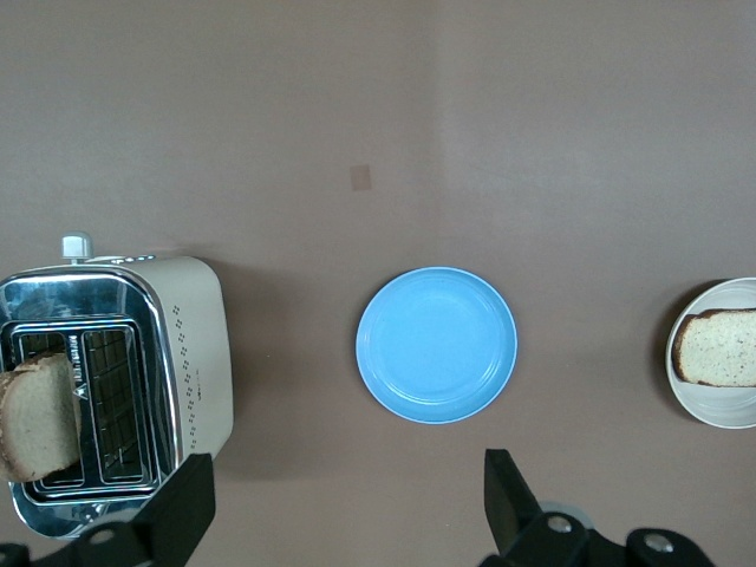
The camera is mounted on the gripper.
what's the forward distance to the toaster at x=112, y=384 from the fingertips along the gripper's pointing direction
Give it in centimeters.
Roughly 25.5 centimeters

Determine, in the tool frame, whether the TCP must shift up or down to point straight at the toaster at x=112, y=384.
Down

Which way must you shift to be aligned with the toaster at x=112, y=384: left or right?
Left

